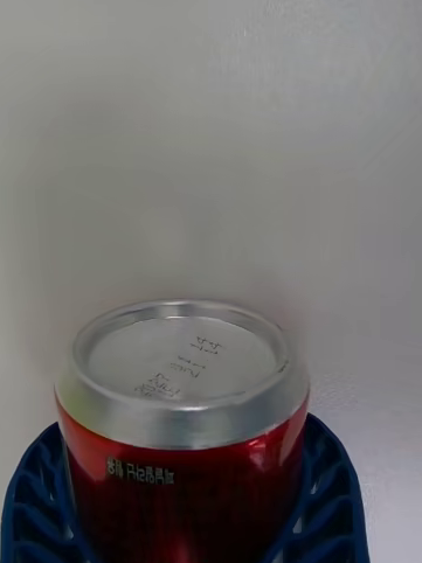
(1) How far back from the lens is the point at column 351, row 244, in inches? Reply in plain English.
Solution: The point at column 351, row 244 appears at a camera distance of 4.9 inches.
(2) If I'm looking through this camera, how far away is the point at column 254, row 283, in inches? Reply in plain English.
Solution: The camera sees the point at column 254, row 283 at a depth of 5.2 inches.
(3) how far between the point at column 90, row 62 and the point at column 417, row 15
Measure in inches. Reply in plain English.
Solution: Straight-line distance, the point at column 90, row 62 to the point at column 417, row 15: 3.2 inches.
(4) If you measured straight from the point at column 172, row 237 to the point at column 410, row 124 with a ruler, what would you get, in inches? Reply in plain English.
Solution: A straight line from the point at column 172, row 237 to the point at column 410, row 124 would be 2.7 inches long.
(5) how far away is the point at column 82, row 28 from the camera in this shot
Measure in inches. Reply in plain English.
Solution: The point at column 82, row 28 has a depth from the camera of 4.4 inches.
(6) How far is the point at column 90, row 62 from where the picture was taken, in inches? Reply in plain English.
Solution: The point at column 90, row 62 has a depth from the camera of 4.5 inches.
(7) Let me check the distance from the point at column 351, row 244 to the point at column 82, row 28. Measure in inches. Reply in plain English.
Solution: The actual distance between the point at column 351, row 244 and the point at column 82, row 28 is close to 3.5 inches.
